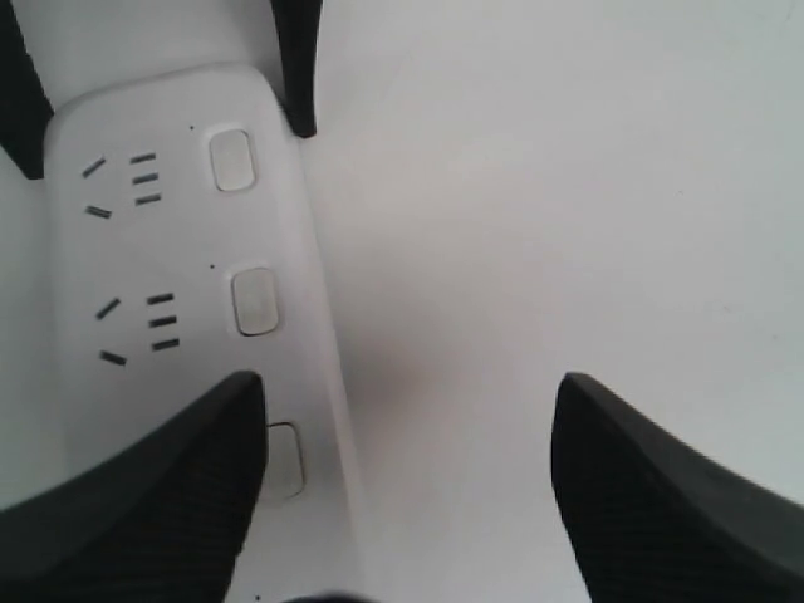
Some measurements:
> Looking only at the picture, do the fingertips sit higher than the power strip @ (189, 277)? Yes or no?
no
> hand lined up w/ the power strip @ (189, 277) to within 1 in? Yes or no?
no
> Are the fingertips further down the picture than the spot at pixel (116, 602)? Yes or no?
no
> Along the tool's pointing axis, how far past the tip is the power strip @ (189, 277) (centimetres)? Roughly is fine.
6 cm
